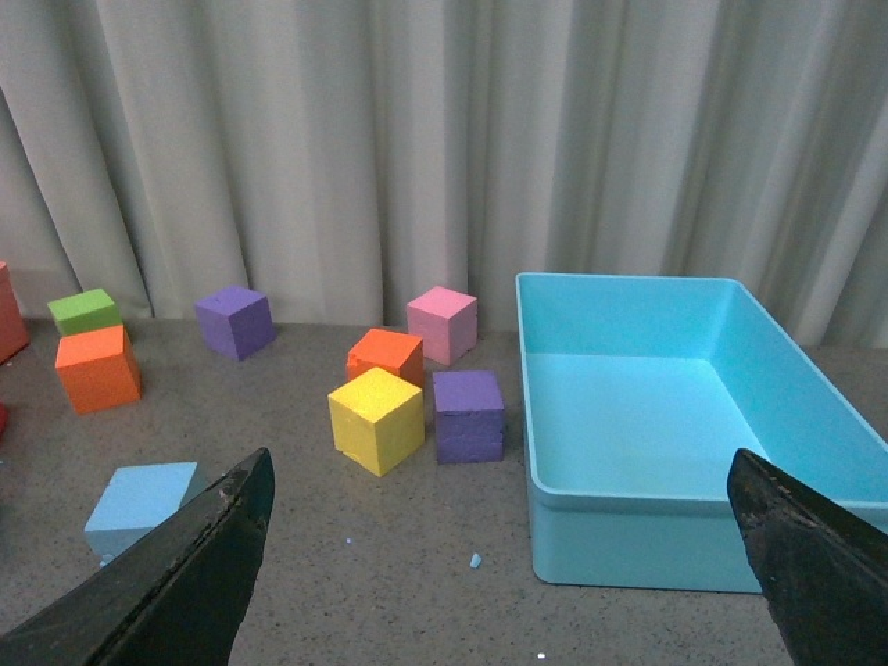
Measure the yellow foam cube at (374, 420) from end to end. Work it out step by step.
Actual size: about 9.5 cm
Edge pixels: (337, 449), (418, 387)
Size in pixels = sqrt((418 - 337)^2 + (449 - 387)^2) = 102 px
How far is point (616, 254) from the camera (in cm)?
69.2
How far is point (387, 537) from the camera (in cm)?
42.3
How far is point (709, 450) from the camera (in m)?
0.503
